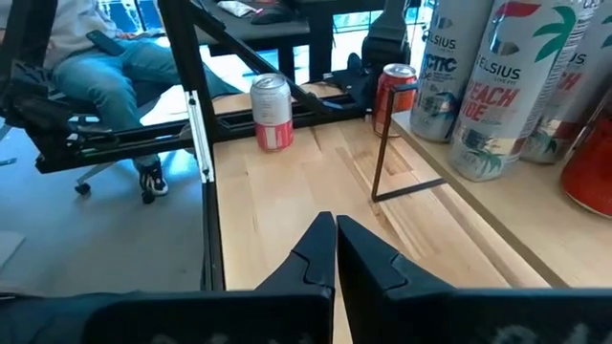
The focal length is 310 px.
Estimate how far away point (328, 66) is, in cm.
100.7
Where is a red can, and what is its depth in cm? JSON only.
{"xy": [398, 75], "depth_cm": 51.3}
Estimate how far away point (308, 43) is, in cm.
94.1
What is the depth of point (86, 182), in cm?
176.3
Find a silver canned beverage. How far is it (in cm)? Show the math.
Position in the image: (530, 25)
Edges: (473, 69), (538, 94)
Apparent size = √((538 - 473)² + (94 - 69)²) = 70 px
Physical size ≈ 4.7 cm
Depth = focal length × physical size / apparent size = 310 × 4.7 / 70 = 20.8 cm
